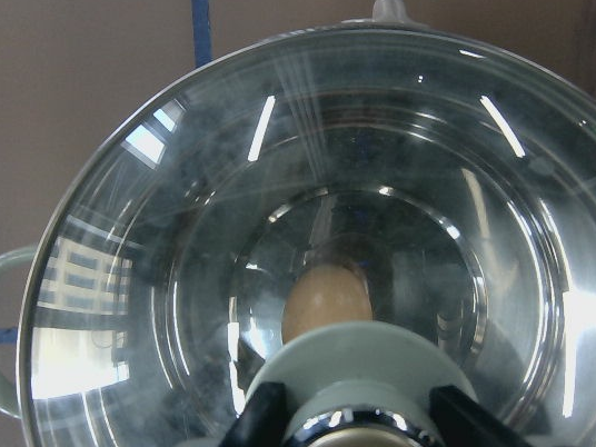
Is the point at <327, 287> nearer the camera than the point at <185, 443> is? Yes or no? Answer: No.
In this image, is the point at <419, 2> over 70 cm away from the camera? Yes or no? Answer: No.
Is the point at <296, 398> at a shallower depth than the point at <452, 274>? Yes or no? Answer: Yes.
